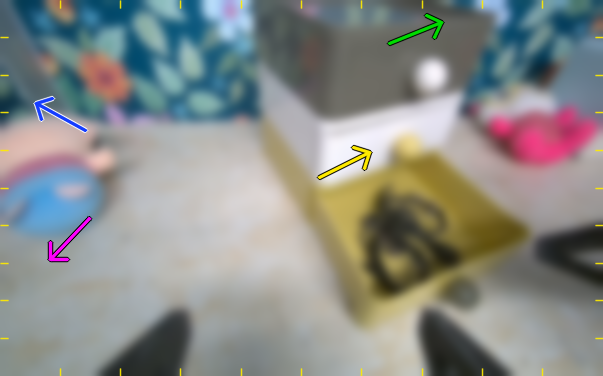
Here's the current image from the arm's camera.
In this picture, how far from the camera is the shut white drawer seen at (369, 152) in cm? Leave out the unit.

26.3

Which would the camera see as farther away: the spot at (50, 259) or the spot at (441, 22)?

spot at (50, 259)

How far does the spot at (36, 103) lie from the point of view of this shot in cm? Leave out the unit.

46.1

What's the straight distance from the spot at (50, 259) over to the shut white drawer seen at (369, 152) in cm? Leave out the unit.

36.8

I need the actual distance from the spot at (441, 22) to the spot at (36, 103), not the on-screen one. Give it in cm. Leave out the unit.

65.5

